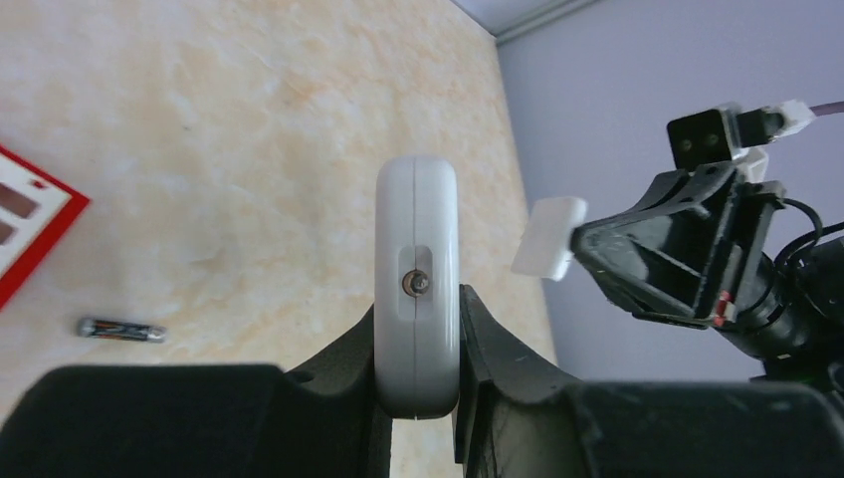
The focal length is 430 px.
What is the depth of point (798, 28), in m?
0.65
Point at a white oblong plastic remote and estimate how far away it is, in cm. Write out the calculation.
Location: (417, 258)
Endpoints: (417, 156), (417, 417)
Apparent size = 417 - 156 = 261 px
Physical size ≈ 5.4 cm
Distance = focal length × physical size / apparent size = 430 × 5.4 / 261 = 8.9 cm
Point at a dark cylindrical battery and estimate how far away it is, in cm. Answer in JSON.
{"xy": [95, 328], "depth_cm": 22.4}
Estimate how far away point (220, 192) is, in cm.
30.5
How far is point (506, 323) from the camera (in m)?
0.66
